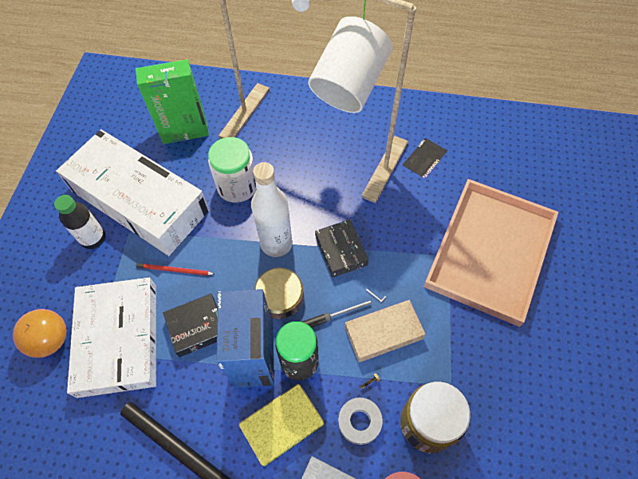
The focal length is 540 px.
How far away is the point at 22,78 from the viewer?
2.440 meters

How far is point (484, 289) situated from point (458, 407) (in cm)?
26.1

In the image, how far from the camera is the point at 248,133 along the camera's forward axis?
111.5 centimetres

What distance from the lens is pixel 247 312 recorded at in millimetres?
758

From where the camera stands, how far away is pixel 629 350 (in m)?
0.894

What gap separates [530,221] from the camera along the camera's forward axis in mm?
1006

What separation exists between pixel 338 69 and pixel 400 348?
460mm

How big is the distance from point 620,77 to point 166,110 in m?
2.189

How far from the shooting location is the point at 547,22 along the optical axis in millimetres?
2564

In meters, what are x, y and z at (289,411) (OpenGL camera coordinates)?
(-0.046, -0.267, -0.832)

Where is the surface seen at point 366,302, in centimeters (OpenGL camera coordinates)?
(8.2, -10.8, -92.9)

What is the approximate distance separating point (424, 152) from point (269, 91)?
14.30 inches

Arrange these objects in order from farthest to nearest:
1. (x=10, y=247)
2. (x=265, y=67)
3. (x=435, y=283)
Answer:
(x=265, y=67), (x=10, y=247), (x=435, y=283)

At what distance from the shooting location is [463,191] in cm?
101.5

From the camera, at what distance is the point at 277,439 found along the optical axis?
2.668 ft

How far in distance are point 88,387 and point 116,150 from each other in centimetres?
43.5

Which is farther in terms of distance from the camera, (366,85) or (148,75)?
(148,75)

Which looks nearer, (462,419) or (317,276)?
(462,419)

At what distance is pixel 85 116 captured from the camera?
1143mm

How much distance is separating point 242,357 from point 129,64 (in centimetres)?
80.3

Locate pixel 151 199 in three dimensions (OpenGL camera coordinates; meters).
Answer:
(-0.299, 0.072, -0.960)

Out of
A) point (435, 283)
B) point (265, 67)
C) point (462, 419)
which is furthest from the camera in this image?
point (265, 67)
